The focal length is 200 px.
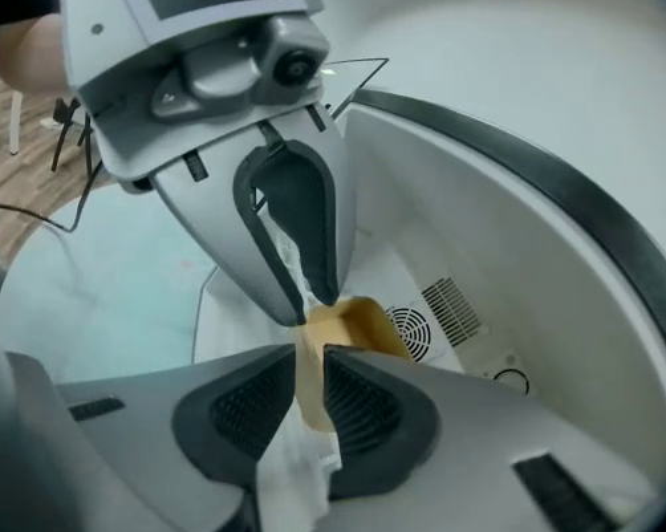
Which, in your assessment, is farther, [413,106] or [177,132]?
[413,106]

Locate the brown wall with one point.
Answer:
[312, 370]

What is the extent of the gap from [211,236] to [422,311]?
10.85 inches

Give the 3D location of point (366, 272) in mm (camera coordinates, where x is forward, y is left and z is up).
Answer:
(360, -61, -12)

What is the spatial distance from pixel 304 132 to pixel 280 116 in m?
0.02

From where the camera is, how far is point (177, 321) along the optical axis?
1.054 ft

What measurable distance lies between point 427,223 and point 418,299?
0.12 m

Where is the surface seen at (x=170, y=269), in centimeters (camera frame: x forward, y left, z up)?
(36.2, 36.1, -1.6)

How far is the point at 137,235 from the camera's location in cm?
32.5

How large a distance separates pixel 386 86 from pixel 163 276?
4.612 feet

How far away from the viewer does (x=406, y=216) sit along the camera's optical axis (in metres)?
0.33

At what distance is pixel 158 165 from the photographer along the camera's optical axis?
0.06 metres

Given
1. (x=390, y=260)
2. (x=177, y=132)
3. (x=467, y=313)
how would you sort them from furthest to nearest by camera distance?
(x=390, y=260) > (x=467, y=313) > (x=177, y=132)

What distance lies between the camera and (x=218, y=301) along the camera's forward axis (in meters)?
0.36

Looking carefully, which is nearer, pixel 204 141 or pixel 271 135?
pixel 204 141

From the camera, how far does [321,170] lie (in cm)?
10.9

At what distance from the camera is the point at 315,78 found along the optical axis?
8.7 centimetres

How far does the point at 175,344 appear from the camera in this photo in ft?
0.97
